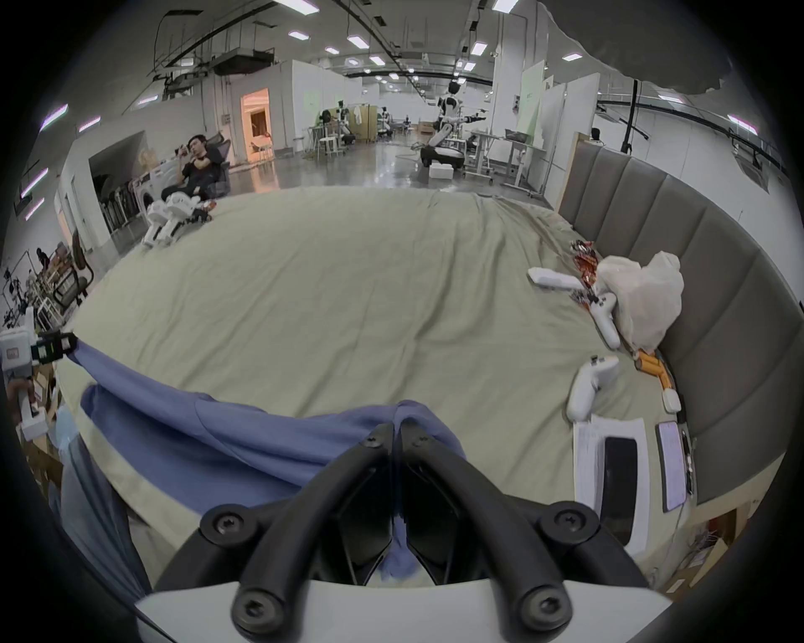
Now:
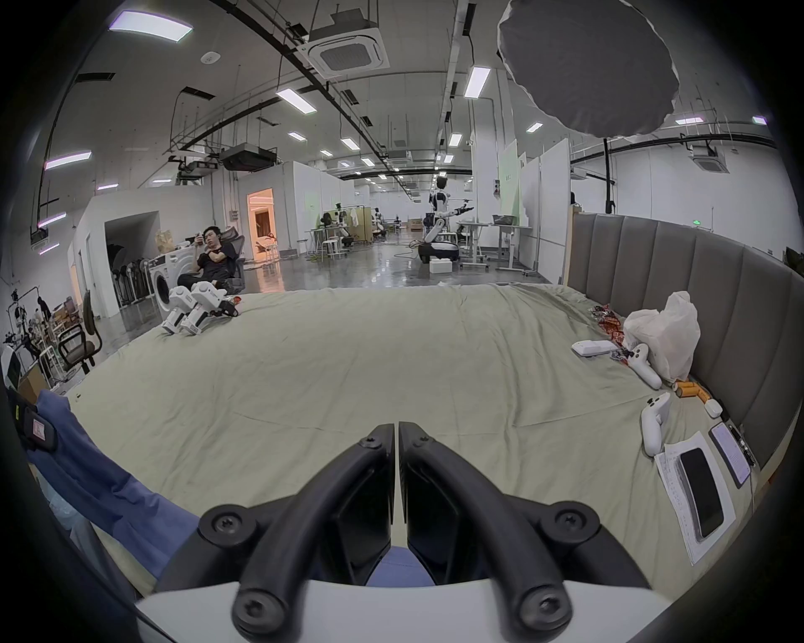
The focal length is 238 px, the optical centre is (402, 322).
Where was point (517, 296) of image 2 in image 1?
[494, 209]
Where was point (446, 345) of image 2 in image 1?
[389, 246]
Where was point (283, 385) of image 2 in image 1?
[228, 281]
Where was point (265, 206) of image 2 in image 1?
[261, 106]
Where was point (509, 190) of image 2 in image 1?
[528, 108]
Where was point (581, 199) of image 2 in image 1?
[607, 139]
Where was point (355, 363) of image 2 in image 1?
[294, 259]
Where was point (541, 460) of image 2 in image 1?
[432, 381]
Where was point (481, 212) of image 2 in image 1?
[495, 124]
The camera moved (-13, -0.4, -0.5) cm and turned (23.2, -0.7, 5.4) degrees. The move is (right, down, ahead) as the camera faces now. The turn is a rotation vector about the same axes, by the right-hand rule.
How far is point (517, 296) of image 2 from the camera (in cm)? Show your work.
Match in image 1: (494, 209)
Lens distortion: too large to triangulate
Depth by eye ≈ 82.7 cm
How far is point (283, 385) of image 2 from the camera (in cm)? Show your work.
Match in image 1: (228, 281)
Lens distortion: too large to triangulate
Depth by eye ≈ 41.7 cm
